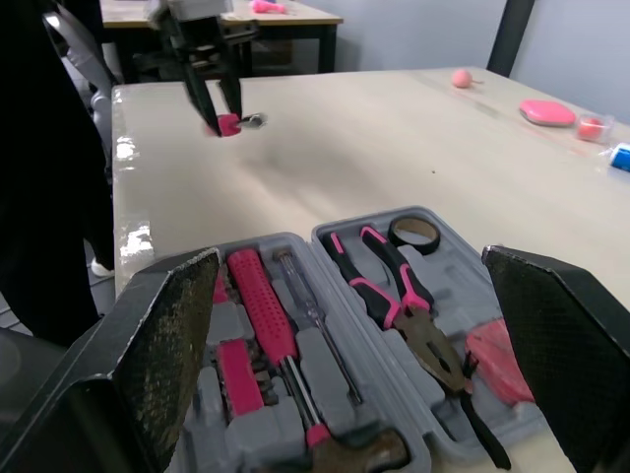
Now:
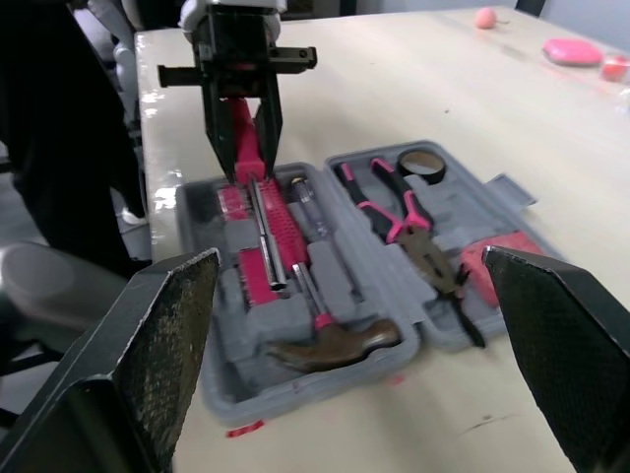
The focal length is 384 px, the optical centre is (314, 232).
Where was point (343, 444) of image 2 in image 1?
out of view
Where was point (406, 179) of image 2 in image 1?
[400, 250]
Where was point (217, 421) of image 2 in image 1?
out of view
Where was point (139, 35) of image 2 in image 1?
[117, 89]
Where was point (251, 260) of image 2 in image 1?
[232, 355]
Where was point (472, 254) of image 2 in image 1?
[479, 341]
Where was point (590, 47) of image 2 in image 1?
[564, 109]
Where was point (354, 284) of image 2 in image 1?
[351, 381]
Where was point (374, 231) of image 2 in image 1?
[370, 313]
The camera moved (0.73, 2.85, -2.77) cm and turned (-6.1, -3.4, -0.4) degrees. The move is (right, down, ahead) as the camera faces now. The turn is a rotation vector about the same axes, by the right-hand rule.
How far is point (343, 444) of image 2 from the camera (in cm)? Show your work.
Same point in image 1: out of view, so can't triangulate
Estimated depth ≈ 19.3 cm
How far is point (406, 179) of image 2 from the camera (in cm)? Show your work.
Same point in image 1: (400, 250)
Lens distortion: small
Corrected for the turn = (400, 250) rotated by (6.1, 3.4, 0.4) degrees = (424, 210)
Shift in y = 210 - 179 = 31 px
Pixels from centre = 210 - 232 = -22 px
Depth = (focal length · move down - pixels from centre · move ahead) / shift = (384 · 2.85 - (-22) · (-2.77)) / 31 = (1094.4 - 60.94) / 31 = 1033.46 / 31 = 33.3 cm
